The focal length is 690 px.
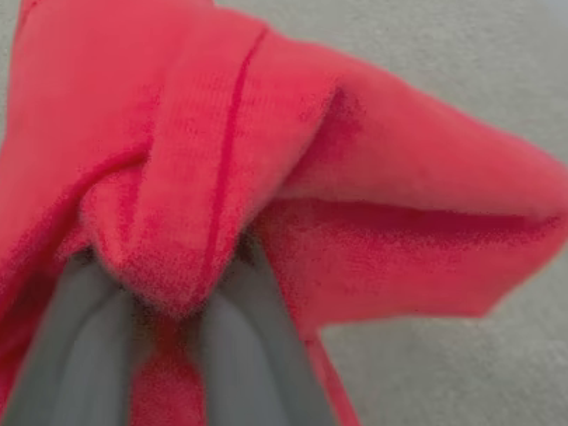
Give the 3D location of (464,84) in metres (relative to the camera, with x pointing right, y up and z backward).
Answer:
(0.090, 0.066, -0.361)

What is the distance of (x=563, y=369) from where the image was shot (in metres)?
0.289

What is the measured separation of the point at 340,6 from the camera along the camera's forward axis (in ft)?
1.222

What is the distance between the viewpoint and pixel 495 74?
0.373 meters

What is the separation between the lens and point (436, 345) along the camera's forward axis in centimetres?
28.1

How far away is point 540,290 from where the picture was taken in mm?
306

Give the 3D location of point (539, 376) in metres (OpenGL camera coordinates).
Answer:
(0.093, -0.060, -0.285)

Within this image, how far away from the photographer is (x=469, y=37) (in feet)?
1.263

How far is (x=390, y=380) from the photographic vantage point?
0.884 ft

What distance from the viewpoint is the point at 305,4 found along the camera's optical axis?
366mm

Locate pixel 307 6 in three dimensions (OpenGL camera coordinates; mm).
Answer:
(13, 111, -365)

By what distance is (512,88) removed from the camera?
14.57 inches
